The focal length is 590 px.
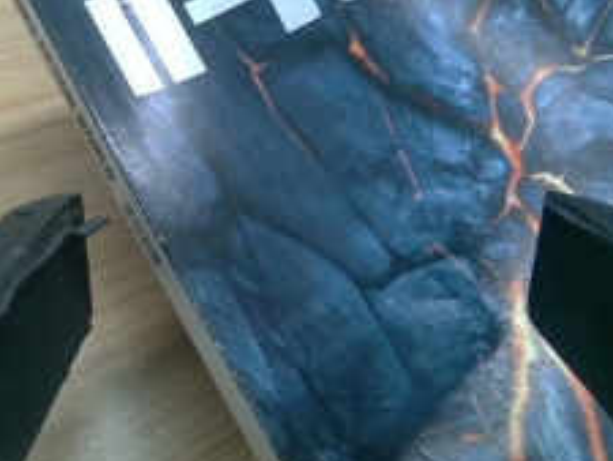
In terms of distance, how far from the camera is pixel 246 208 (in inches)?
4.10

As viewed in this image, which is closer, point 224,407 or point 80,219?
point 80,219

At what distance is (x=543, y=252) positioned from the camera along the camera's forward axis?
0.305ft

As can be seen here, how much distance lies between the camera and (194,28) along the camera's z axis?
10.4cm

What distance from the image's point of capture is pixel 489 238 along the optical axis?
0.116m

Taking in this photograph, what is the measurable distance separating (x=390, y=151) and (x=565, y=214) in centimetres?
3.5

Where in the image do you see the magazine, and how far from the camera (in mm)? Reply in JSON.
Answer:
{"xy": [431, 140], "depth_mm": 116}

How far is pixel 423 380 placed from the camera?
10.8cm

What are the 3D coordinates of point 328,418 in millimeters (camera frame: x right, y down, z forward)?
(3, 31, 101)

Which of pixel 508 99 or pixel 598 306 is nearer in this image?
pixel 598 306

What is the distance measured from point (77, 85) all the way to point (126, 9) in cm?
1.7

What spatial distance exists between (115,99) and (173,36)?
1.6 centimetres

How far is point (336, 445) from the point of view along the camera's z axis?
0.330 feet

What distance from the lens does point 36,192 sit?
0.140 meters

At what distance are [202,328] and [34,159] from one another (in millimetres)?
78

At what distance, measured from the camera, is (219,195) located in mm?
103

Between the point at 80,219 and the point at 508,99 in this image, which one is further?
the point at 508,99

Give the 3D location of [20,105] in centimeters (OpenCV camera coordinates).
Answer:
(-7.8, -3.4, 15.2)
